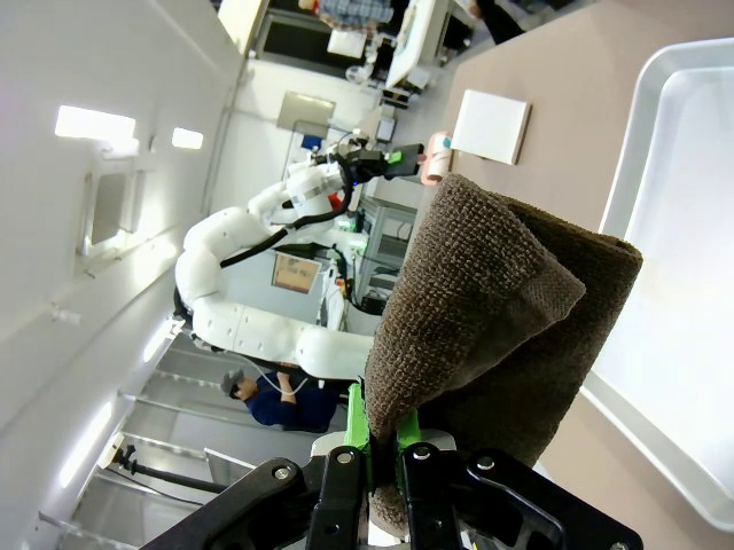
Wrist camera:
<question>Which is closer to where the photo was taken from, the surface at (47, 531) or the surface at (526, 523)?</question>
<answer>the surface at (526, 523)</answer>
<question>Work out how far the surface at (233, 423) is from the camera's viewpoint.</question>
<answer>12.9 feet</answer>
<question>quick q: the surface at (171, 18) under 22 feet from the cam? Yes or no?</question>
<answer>yes</answer>
